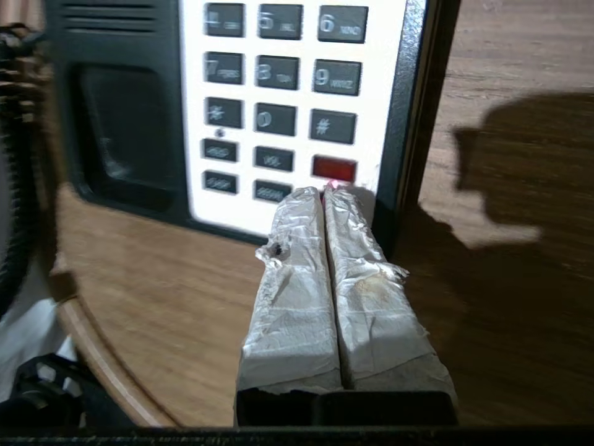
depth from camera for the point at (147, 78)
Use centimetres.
15.4 cm
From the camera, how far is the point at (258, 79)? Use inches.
5.3 in
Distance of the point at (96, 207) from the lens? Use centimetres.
23.1 cm
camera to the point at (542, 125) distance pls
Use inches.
5.6 in
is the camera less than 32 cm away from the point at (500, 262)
yes
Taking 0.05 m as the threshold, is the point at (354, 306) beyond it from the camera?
yes
